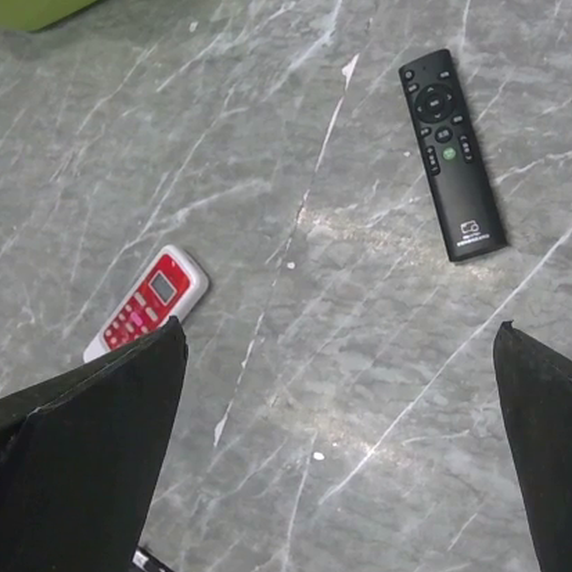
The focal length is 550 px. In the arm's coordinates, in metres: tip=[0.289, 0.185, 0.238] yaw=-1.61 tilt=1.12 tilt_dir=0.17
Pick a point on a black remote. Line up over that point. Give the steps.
Black remote: at (471, 225)
Going straight down, the gripper lands at: (492, 363)
Offset right in the image ≈ -0.007 m
Offset up in the image ≈ 0.090 m
Image right, in the arm's axes = (cos(yaw), sin(yaw)) = (cos(-1.61), sin(-1.61)) = (-0.039, -0.999)
Image up, in the arm's axes = (-sin(yaw), cos(yaw)) = (0.999, -0.039)
Move = offset right × image right + offset up × image up = -0.007 × (-0.039, -0.999) + 0.090 × (0.999, -0.039) = (0.090, 0.003) m
Goal = tip + move = (0.289, 0.185) + (0.090, 0.003) = (0.379, 0.188) m
Length of the move = √(0.090² + 0.003²) = 0.090 m
Lined up already (within 0.02 m)? 0.090 ≥ 0.02, so no
